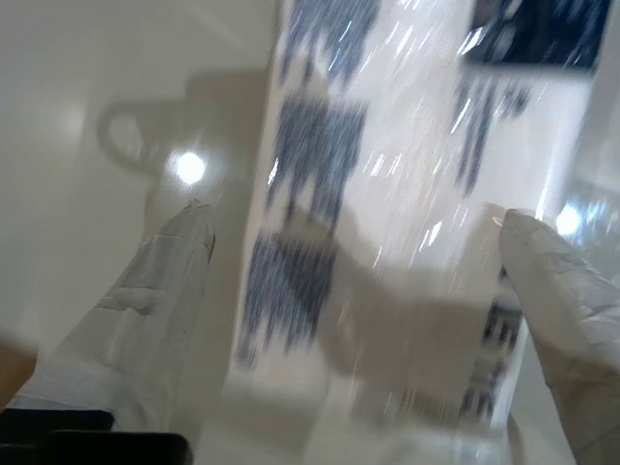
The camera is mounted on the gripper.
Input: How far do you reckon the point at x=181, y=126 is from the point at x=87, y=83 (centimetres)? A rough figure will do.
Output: 5 cm
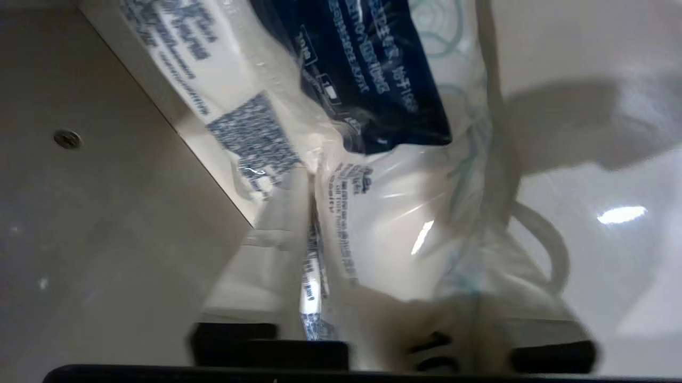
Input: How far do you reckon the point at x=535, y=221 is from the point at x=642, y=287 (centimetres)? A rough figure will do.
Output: 7 cm
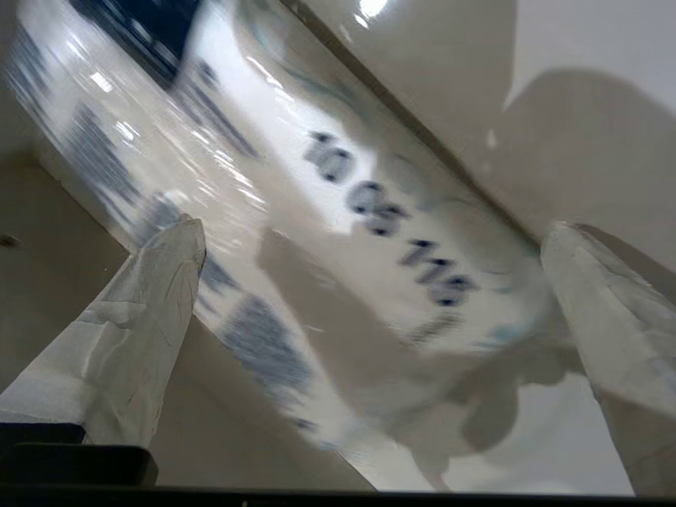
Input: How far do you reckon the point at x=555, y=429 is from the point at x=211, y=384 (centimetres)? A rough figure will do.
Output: 15 cm
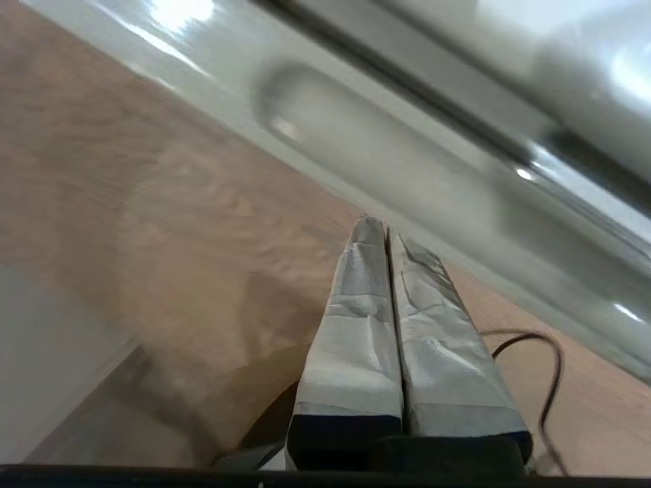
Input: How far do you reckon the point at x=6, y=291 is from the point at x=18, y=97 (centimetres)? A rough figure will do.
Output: 35 cm
